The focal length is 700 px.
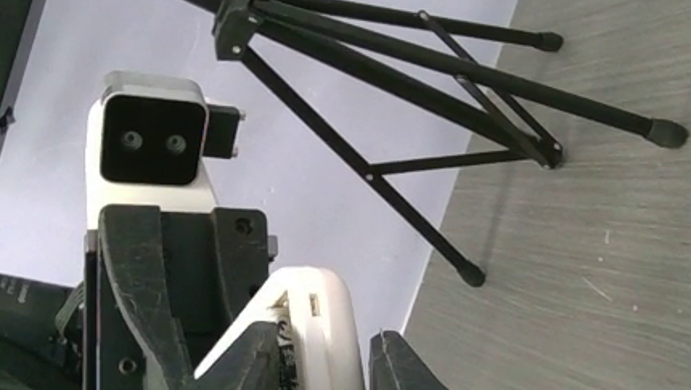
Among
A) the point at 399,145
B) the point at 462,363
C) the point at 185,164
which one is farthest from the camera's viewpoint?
the point at 399,145

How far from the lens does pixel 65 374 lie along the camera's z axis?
0.333 meters

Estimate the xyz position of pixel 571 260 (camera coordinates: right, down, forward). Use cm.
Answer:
(17.8, 5.3, 54.8)

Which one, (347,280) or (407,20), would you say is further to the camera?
(347,280)

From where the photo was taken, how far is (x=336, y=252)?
2.606 ft

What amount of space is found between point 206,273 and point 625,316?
325mm

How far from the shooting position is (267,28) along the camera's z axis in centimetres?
50.0

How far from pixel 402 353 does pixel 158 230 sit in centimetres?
16.7

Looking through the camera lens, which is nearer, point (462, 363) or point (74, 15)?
point (462, 363)

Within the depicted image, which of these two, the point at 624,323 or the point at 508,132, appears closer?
the point at 624,323

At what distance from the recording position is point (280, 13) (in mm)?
480

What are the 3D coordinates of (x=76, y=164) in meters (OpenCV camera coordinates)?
(-0.267, -0.029, 0.691)

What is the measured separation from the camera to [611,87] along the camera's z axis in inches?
23.11

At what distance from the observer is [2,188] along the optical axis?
0.665m

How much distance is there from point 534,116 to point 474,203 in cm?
10.6

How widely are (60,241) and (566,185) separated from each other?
48.2 centimetres

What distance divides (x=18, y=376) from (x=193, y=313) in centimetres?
11.9

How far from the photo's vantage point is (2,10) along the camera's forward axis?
0.494 metres

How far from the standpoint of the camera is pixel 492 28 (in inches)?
25.02

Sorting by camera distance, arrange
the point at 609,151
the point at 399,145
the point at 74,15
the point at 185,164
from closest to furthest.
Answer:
1. the point at 185,164
2. the point at 609,151
3. the point at 74,15
4. the point at 399,145

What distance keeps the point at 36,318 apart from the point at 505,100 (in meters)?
0.417

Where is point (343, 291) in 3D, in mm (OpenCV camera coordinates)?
(-1, 20, 141)

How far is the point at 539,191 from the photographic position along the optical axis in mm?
619
